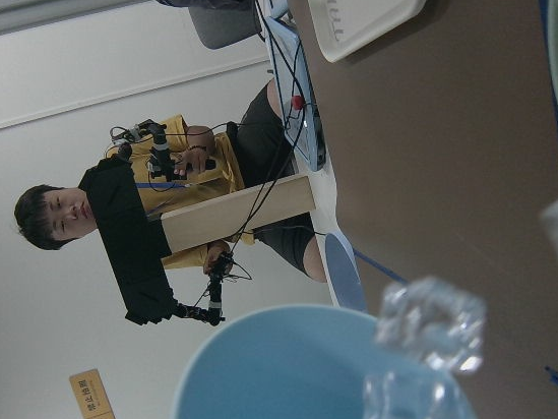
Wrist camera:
**Would you say the spot at pixel (146, 97) or the spot at pixel (24, 2) is farther from the camera?**
The spot at pixel (146, 97).

**From the camera, how far is the spot at pixel (167, 153)?**
129.6 centimetres.

**I want to know how far the spot at pixel (317, 43) is from the camera.**
54.1 centimetres.

**Can you tell how far the spot at pixel (556, 299) is from the camera?**
27.5 centimetres.

**Estimate depth: the spot at pixel (332, 133).**
58.3 centimetres.

**quick q: the spot at pixel (349, 26) under 90 centimetres from the cam?**
Yes.

**What's the distance between the spot at pixel (556, 299) and the spot at pixel (167, 153)?**
114.2 centimetres.

